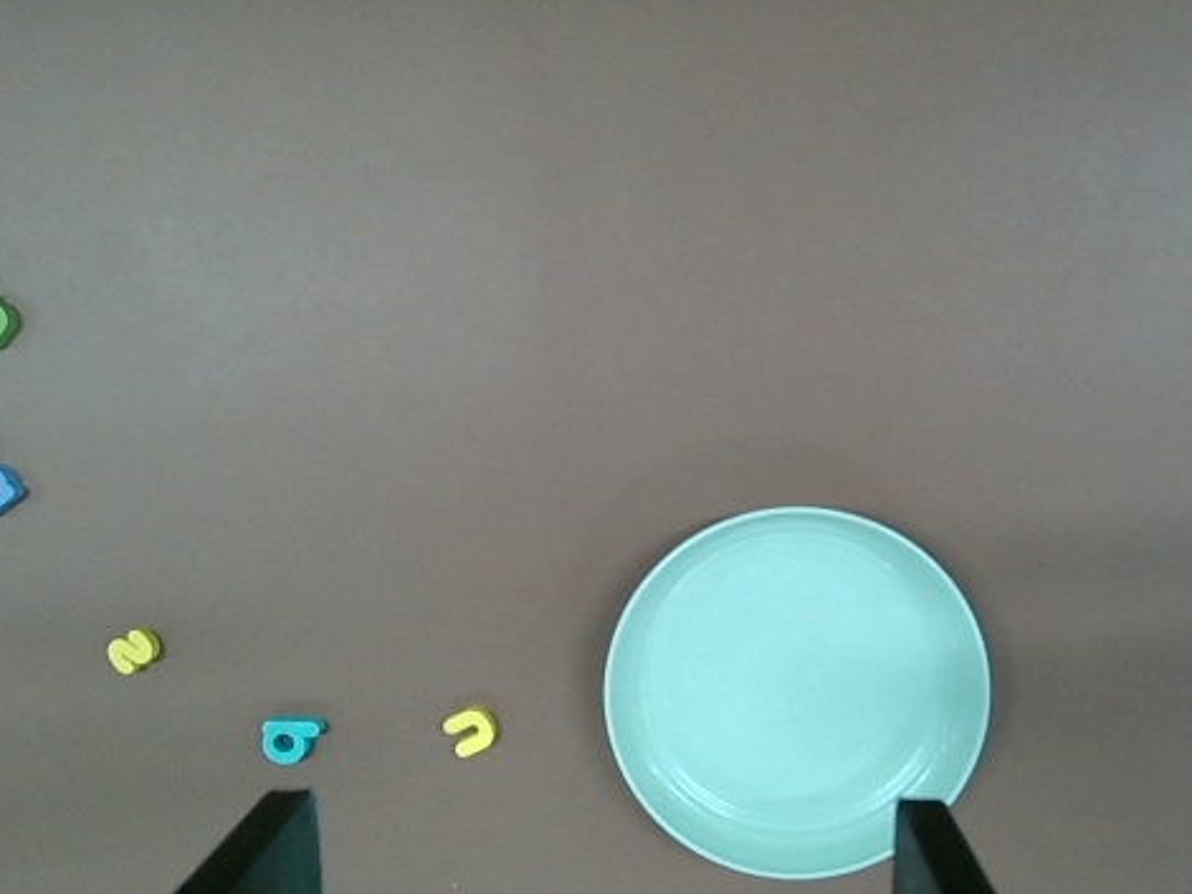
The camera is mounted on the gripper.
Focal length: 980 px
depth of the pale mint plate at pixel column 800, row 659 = 52.2 cm.
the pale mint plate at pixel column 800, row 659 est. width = 19.7 cm.
